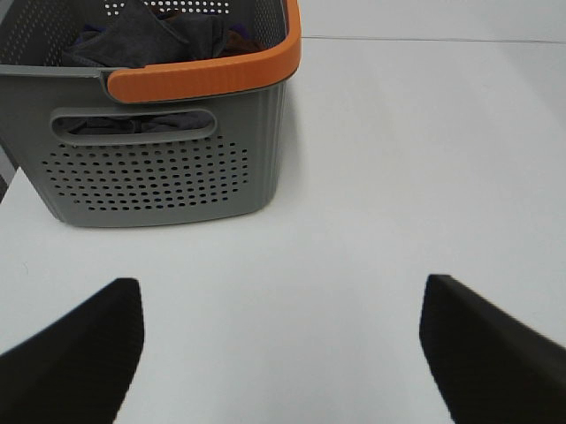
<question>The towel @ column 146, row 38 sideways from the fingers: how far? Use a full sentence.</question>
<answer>To line the gripper up with the towel @ column 146, row 38, it needs to move 0.140 meters to the left.</answer>
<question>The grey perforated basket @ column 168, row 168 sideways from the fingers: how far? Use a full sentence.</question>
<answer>To line the gripper up with the grey perforated basket @ column 168, row 168, it needs to move 0.093 meters to the left.</answer>
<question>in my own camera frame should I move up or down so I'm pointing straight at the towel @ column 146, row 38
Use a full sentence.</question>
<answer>In my own camera frame, to point at the towel @ column 146, row 38 I have to go up.</answer>
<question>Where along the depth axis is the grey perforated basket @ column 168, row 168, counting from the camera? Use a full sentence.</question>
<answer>Along the camera's viewing axis, the grey perforated basket @ column 168, row 168 is 0.373 meters out.</answer>
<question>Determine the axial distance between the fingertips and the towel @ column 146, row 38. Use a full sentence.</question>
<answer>Ignoring sideways offset, the towel @ column 146, row 38 is ahead of the fingertips along the gripper's pointing direction by 0.403 meters.</answer>
